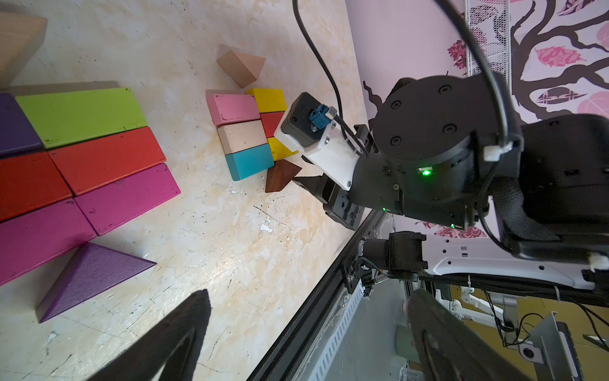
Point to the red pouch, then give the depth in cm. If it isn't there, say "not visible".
not visible
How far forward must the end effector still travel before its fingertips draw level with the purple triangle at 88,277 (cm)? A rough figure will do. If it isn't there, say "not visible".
3 cm or so.
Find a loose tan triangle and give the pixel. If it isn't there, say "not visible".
242,68
